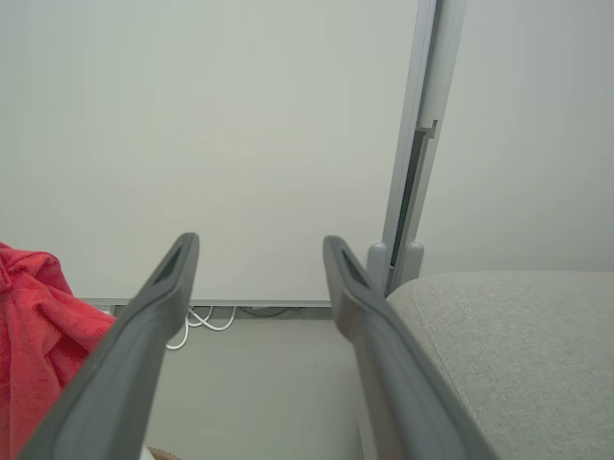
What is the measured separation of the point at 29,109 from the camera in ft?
1.721

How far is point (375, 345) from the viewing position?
7.2 cm

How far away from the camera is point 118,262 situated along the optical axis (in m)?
0.692

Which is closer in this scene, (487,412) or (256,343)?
(487,412)

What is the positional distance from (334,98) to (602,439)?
1.787 ft

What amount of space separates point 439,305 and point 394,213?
0.340 meters

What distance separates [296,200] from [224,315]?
38.9 cm

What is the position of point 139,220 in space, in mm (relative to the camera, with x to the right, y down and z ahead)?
(-368, -21, 648)

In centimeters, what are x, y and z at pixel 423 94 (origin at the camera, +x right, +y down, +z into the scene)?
(21.1, -24.8, 59.7)

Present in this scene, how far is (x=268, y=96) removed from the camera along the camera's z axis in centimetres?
56.5

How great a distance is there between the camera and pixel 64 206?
61.8 centimetres

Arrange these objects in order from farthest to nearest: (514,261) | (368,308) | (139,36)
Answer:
(514,261) → (139,36) → (368,308)

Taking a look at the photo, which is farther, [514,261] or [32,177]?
[514,261]

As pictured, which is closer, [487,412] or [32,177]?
[487,412]

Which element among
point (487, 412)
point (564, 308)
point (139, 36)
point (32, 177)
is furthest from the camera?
point (32, 177)

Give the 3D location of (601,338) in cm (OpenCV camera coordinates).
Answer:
(27.1, 10.0, 31.0)

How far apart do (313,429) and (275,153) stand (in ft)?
1.729

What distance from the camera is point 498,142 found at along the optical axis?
643 millimetres

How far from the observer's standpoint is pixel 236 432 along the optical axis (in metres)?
0.559

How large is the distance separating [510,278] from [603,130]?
18.08 inches

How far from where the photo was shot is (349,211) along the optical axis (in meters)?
0.684

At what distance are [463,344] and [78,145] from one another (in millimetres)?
711

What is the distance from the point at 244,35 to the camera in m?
0.516
